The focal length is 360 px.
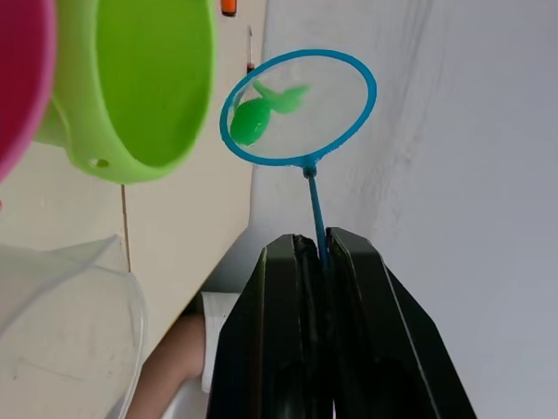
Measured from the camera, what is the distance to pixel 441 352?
6.0 centimetres

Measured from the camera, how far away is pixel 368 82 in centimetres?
17.1

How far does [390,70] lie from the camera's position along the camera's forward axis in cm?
59.7

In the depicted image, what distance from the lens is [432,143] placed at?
24.14 inches

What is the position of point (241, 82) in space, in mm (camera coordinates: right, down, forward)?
(-19, -64, 183)

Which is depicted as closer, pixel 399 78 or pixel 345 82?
pixel 345 82

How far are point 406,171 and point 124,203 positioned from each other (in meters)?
0.491

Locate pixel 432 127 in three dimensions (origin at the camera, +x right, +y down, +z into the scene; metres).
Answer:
(0.257, -0.137, 0.603)

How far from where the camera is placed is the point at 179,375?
581 millimetres

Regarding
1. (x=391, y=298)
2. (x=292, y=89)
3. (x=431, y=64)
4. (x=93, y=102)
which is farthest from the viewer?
(x=431, y=64)

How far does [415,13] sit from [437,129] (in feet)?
0.600

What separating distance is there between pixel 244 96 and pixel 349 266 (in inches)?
4.98

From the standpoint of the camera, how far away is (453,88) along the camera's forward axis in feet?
1.881

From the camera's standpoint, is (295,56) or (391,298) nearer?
(391,298)

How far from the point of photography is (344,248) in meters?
0.076

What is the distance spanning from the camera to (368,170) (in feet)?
2.197

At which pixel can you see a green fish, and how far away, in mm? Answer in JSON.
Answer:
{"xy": [252, 120], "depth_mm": 168}

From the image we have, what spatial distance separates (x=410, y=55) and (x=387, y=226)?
30.0 centimetres
